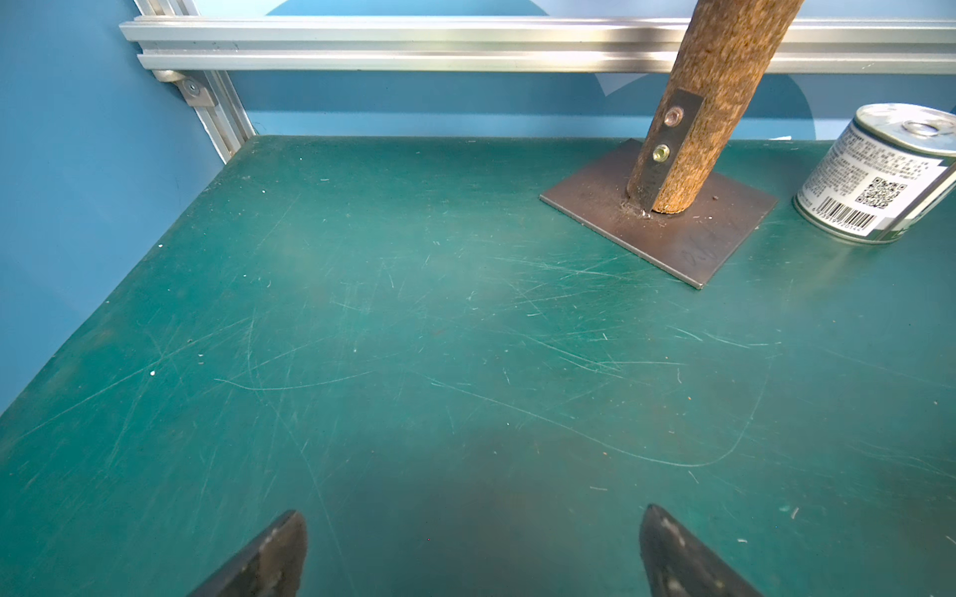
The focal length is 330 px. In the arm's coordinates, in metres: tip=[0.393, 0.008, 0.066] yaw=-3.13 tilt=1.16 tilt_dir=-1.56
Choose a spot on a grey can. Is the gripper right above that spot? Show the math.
Grey can: at (838, 200)
Going straight down, the gripper lands at: (473, 545)
Offset right in the image ≈ 0.271 m
Offset up in the image ≈ 0.200 m
Image right, in the arm's axes = (cos(yaw), sin(yaw)) = (cos(-3.13), sin(-3.13)) = (-1.000, -0.012)
Image up, in the arm's axes = (-sin(yaw), cos(yaw)) = (0.012, -1.000)
Move = offset right * image right + offset up * image up = 0.271 * (-1.000, -0.012) + 0.200 * (0.012, -1.000) = (-0.269, -0.203) m
New position = tip + move = (0.393, 0.008) + (-0.269, -0.203) = (0.124, -0.195) m
Distance to move = sqrt((-0.269)^2 + (-0.203)^2) = 0.337 m
Lined up (within 0.02 m)? 0.337 >= 0.02, so no
